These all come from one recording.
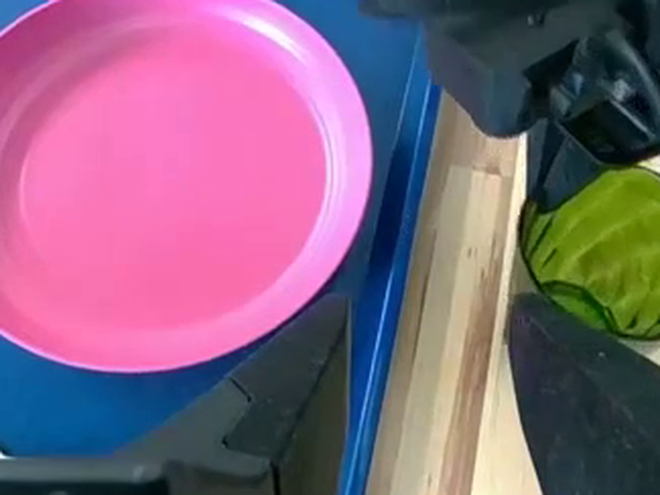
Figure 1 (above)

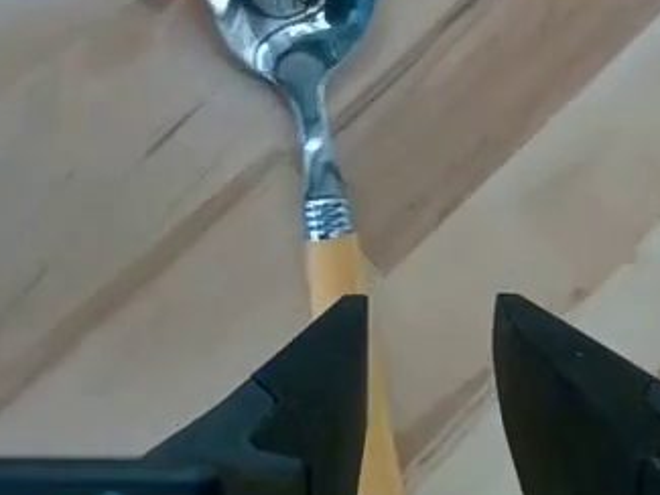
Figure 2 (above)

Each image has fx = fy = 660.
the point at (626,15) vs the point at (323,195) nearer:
the point at (323,195)
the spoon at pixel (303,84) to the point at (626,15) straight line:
10.7 cm
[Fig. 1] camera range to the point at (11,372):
38.1 cm
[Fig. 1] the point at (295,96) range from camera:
43.0 cm
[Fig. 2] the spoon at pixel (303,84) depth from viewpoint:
15.4 cm
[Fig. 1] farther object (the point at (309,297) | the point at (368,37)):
the point at (368,37)
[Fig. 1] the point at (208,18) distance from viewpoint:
43.6 cm
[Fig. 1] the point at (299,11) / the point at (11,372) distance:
29.7 cm
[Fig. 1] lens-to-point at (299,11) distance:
46.7 cm
